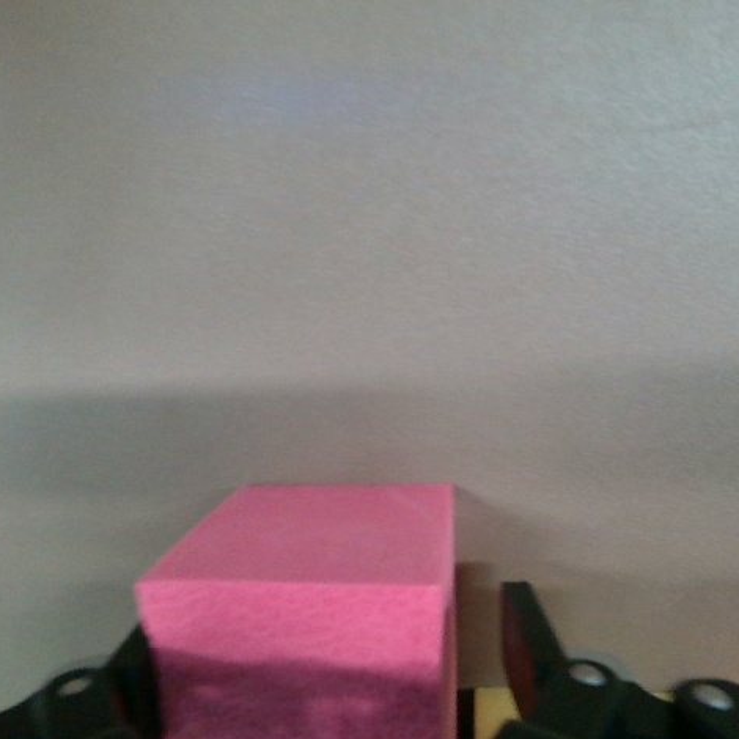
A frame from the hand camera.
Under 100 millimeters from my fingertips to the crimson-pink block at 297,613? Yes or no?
Yes
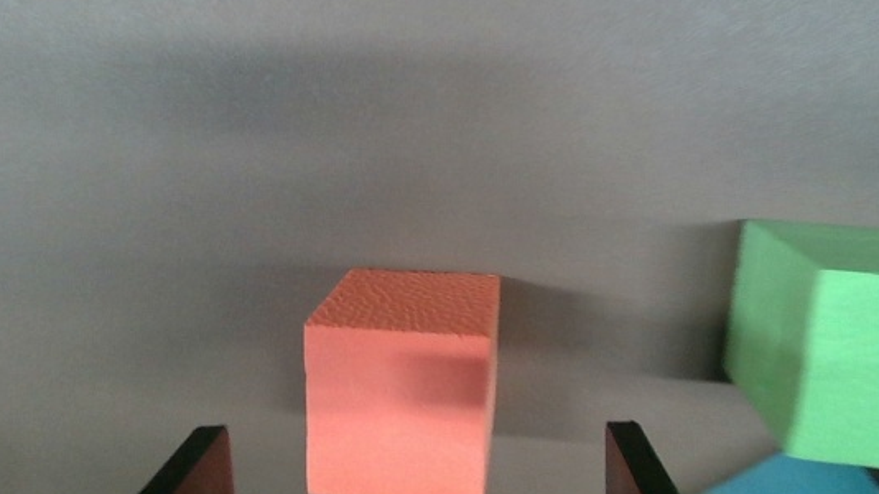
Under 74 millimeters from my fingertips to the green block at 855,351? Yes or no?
No
